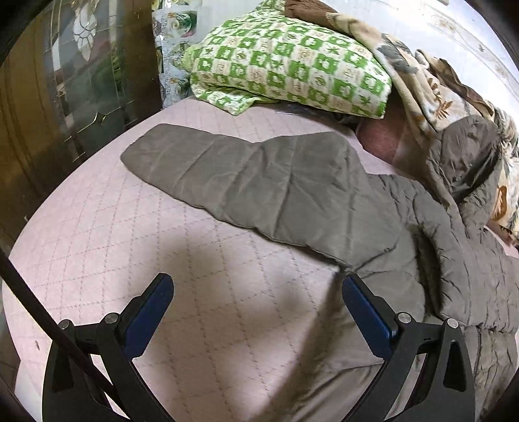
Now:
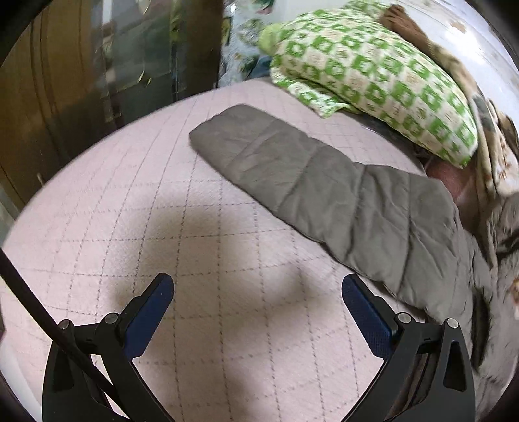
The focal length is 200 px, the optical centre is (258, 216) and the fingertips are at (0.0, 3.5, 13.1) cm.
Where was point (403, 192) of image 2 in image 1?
[288, 152]
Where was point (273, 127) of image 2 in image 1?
[179, 135]
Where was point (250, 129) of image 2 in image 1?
[162, 141]
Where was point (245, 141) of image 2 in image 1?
[156, 152]
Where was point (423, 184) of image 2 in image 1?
[310, 139]
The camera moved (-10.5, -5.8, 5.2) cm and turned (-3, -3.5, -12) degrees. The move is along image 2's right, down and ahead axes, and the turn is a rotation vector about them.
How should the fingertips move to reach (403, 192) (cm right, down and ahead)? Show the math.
Match in image 1: (288, 152)
Lens distortion: too large to triangulate
Depth ≈ 20.0 cm
Right of the camera ≈ 18.0 cm
Down from the camera ≈ -3.0 cm
Offset = (right, down, depth) - fingertips = (18.0, -3.0, 20.0) - (0.0, 3.5, 13.1) = (18.0, -6.5, 6.9) cm
Between the fingers? no
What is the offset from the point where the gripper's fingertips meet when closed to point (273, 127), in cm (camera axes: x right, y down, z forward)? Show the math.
Match in image 1: (179, 135)
Lens distortion: too large to triangulate
Depth ≈ 25.7 cm
Right of the camera ≈ 2.0 cm
Down from the camera ≈ -12.3 cm
Offset = (right, down, depth) - fingertips = (2.0, -12.3, 25.7) - (0.0, 3.5, 13.1) = (2.0, -15.8, 12.6) cm
Between the fingers? no
